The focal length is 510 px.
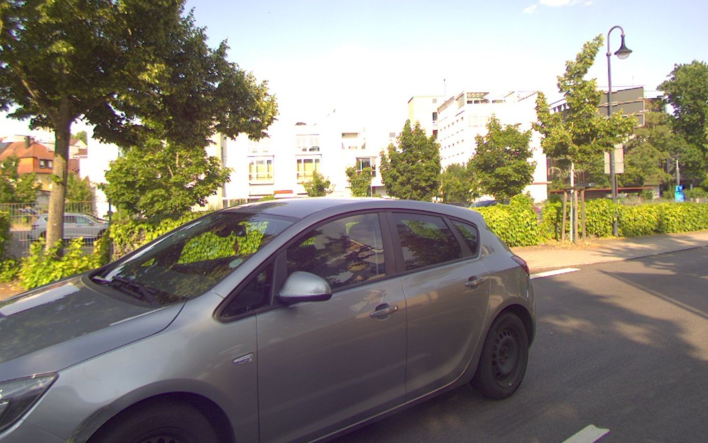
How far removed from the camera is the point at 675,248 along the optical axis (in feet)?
46.9

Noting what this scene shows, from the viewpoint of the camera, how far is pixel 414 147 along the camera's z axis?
3335 cm

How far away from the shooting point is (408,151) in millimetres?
33130

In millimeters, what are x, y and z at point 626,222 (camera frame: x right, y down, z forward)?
(9292, -5, 18214)

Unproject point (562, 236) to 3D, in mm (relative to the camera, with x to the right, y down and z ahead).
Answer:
(6441, 422, 16452)

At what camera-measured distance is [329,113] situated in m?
77.8

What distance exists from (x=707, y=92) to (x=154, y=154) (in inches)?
3395

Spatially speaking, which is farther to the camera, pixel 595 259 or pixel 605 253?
pixel 605 253

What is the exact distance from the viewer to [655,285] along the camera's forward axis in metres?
8.81

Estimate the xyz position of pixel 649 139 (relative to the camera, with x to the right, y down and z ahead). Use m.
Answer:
(43.58, -11.80, 78.37)

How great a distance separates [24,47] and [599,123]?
13.5m

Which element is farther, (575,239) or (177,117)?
(575,239)

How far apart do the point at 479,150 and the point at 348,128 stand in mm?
52507

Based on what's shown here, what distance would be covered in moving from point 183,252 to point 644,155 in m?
89.4

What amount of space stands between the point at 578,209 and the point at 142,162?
14.5 m

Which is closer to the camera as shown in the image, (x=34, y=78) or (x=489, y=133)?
(x=34, y=78)

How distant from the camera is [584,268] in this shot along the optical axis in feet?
34.8

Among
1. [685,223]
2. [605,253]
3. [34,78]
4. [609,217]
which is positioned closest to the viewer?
[34,78]

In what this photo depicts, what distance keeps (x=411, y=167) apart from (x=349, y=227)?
2934 centimetres

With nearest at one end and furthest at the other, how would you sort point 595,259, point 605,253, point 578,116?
point 595,259, point 605,253, point 578,116

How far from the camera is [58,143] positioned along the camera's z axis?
7.78m

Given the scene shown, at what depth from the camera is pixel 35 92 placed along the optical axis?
24.8 feet

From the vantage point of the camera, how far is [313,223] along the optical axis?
3.04 meters
